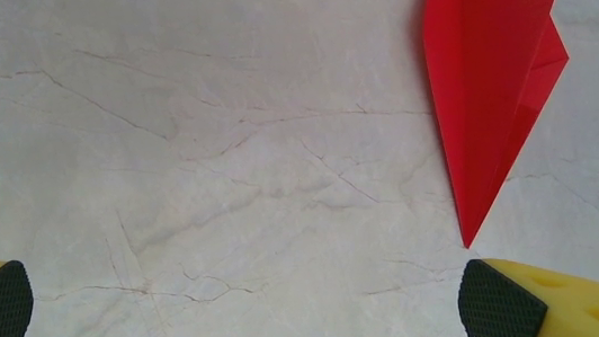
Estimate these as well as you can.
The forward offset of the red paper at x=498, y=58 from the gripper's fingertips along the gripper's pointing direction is 18.6 cm.
